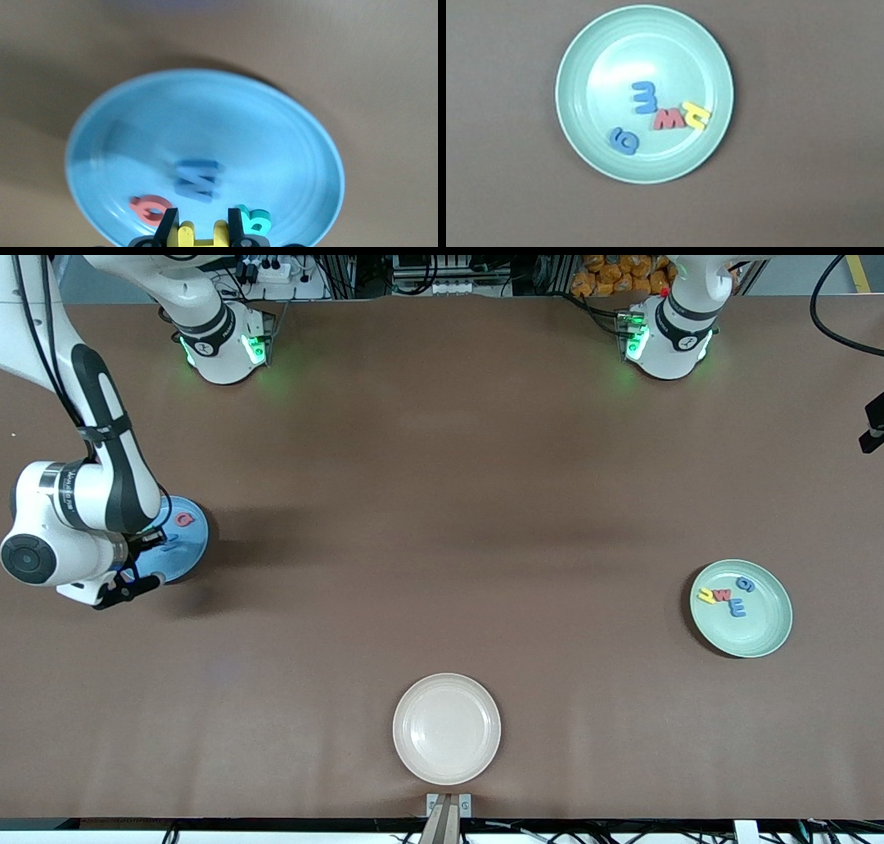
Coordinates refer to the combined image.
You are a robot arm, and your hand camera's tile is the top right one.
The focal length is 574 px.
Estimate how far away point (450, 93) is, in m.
0.668
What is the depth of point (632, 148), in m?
0.662
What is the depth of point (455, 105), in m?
0.668
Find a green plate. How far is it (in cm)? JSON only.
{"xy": [585, 55], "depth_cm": 65.1}
